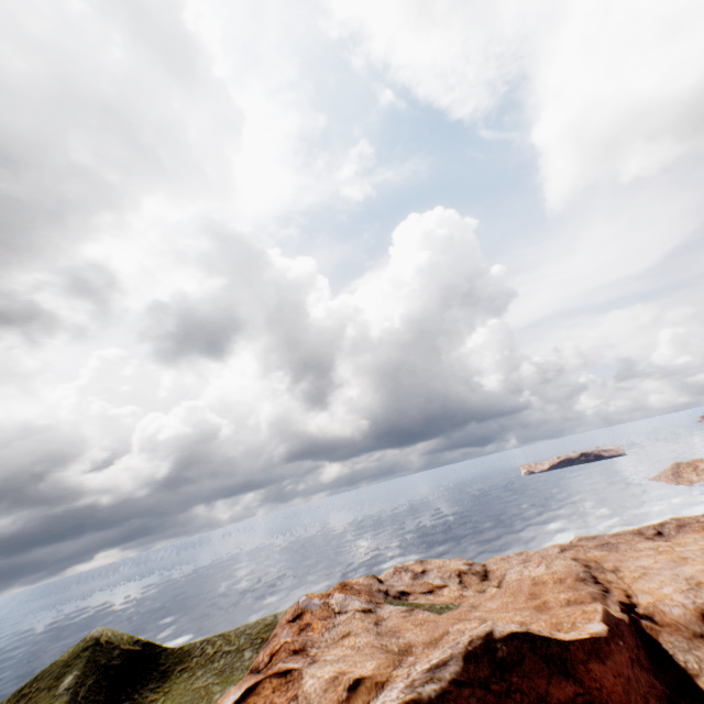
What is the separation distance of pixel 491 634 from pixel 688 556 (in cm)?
3390

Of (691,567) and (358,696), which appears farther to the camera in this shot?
(691,567)

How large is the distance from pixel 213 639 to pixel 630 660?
26.7 metres

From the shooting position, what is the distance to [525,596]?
1153 inches

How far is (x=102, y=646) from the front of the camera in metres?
24.2

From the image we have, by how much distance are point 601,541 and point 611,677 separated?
115 ft

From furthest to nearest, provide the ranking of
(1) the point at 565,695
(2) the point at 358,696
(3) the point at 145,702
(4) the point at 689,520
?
(4) the point at 689,520, (3) the point at 145,702, (1) the point at 565,695, (2) the point at 358,696

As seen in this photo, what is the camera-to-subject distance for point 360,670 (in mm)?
15508

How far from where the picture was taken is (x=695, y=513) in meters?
72.7

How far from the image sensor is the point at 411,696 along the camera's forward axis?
13133 millimetres

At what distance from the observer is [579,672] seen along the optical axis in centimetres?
1549

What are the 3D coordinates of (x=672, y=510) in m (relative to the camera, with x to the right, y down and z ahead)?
(70.20, 34.80, 77.06)

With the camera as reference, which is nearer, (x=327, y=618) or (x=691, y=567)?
(x=327, y=618)

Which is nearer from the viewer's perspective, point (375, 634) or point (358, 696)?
point (358, 696)

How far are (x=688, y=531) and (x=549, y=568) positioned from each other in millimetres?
25596

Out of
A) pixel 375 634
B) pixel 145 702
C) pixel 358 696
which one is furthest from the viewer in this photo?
pixel 145 702

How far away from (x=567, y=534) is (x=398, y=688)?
84521 millimetres

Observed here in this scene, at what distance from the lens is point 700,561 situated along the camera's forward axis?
109 ft

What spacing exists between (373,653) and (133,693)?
16550mm

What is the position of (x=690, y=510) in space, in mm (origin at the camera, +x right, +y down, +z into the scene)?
(71650, 33670, 74562)

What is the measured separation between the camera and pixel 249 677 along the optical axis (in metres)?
18.1

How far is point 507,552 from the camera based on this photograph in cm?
7638

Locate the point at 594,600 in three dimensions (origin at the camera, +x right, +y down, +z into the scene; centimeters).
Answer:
(1783, 1823, 2588)
